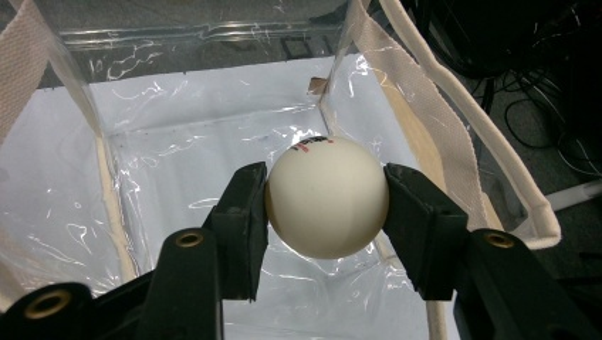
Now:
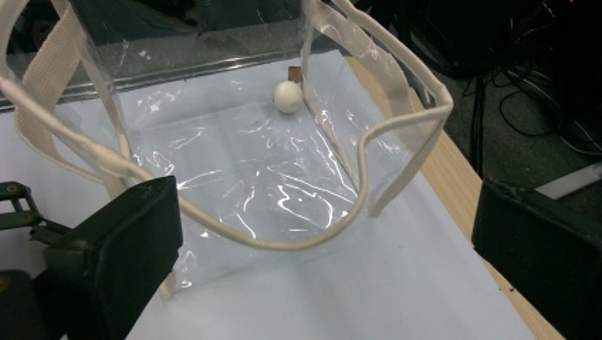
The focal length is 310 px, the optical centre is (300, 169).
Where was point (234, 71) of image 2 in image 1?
[245, 68]
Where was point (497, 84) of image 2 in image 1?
[507, 88]
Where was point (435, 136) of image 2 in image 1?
hidden
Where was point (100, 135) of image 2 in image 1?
[74, 136]
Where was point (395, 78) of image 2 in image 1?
[461, 150]
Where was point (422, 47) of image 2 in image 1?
[437, 38]
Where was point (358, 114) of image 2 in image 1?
[382, 140]
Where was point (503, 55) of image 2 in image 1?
[518, 59]
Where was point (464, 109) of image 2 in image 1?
hidden
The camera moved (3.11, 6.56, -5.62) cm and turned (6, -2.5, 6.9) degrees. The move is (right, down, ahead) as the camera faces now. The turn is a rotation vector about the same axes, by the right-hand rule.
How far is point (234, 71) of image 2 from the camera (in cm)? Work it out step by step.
In image 1: (245, 68)
Lens distortion: small
With the camera's turn undone = (245, 68) rotated by (-6, 2.5, -6.9) degrees = (251, 110)
Parallax in y = 110 - 71 = 39 px
Pixels from centre = 110 - 169 = -59 px
Depth = (focal length * move down - pixels from centre * move ahead) / parallax = (310 * 6.56 - (-59) * (-5.62)) / 39 = (2033.6 - 331.58) / 39 = 1702.02 / 39 = 43.6 cm
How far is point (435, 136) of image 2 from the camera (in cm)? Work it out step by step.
In image 1: hidden, so can't triangulate
Depth: about 20.9 cm
